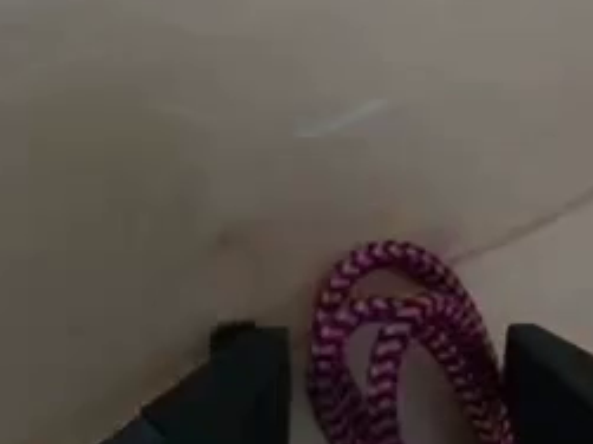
* **distance from camera to the surface at 272,135:** 0.099 meters
* **camera range to the surface at 128,350:** 0.099 meters
* **nearer item, the surface at 440,48 vs the surface at 185,412:** the surface at 185,412
* **the surface at 490,190 depth estimate:** 0.106 meters
* **spatial distance the surface at 272,135 to the surface at 204,74:** 0.012 meters
* **the surface at 223,133 depth:** 0.098 meters
